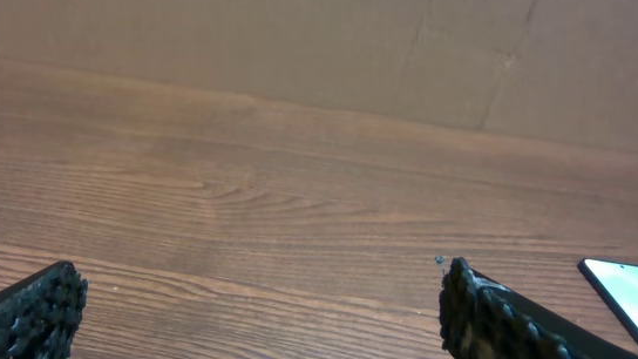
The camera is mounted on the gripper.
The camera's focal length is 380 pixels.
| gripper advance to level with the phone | 19 cm |
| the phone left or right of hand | Right |
